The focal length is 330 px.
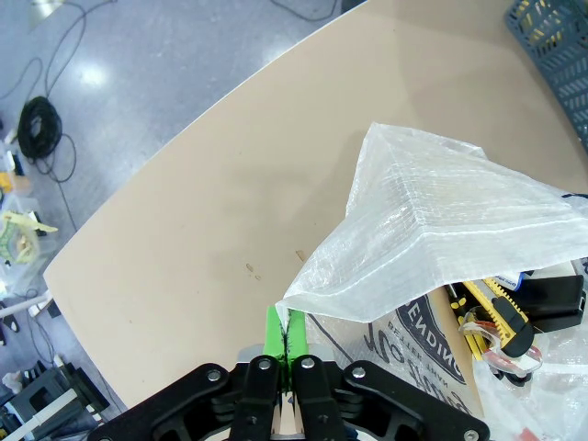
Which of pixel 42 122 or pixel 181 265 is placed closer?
pixel 181 265

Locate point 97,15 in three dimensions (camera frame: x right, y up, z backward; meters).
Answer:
(-0.974, 1.090, -1.264)

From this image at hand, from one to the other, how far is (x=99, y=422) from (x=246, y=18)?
236.3 centimetres

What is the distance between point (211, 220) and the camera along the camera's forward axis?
1.183 feet

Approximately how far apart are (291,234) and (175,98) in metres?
1.143

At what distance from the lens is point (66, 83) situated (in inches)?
52.83

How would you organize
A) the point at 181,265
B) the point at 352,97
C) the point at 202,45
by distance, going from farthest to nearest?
the point at 202,45, the point at 181,265, the point at 352,97

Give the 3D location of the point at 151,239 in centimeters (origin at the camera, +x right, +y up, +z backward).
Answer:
(-16.3, -1.5, -37.6)

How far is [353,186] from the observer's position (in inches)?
12.69

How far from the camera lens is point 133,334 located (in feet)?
1.306

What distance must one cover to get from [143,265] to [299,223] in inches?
7.83

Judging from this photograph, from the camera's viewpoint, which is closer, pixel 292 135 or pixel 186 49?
pixel 292 135

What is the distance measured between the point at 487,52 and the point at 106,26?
1.689 meters

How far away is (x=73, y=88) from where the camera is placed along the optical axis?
4.391 ft

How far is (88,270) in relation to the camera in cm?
39.9

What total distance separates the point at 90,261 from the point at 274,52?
105.7 cm

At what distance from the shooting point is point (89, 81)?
1316 mm

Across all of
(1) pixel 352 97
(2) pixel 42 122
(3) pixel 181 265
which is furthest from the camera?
(2) pixel 42 122

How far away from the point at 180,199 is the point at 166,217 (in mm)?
27

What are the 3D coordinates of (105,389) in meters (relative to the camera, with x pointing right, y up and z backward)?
(-1.071, -0.953, -1.592)

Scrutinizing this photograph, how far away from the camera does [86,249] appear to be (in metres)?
0.395

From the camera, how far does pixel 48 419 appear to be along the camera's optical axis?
4.334 ft
